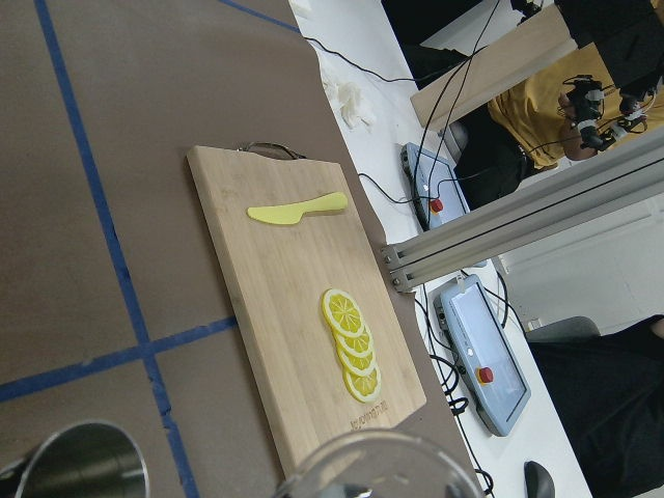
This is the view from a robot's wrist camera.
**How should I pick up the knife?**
Grip it by its handle.

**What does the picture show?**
A wooden cutting board with a yellow knife and lemon slices sits on a brown surface marked with blue tape, near a metal cylinder, with two tablet-like controllers with red buttons on a white table beyond.

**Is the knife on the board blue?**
No, it's yellow.

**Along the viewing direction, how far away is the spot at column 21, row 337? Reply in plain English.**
Measured from the camera, the spot at column 21, row 337 is 30.4 cm away.

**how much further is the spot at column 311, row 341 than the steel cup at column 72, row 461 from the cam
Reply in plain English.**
The depth of the spot at column 311, row 341 minus the depth of the steel cup at column 72, row 461 comes out to 31.2 cm.

